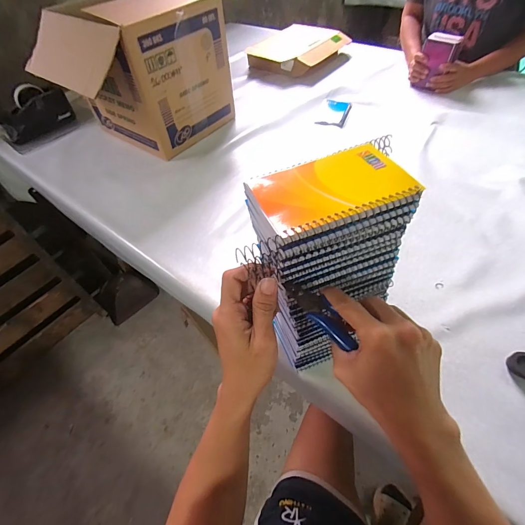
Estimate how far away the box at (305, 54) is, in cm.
113.9
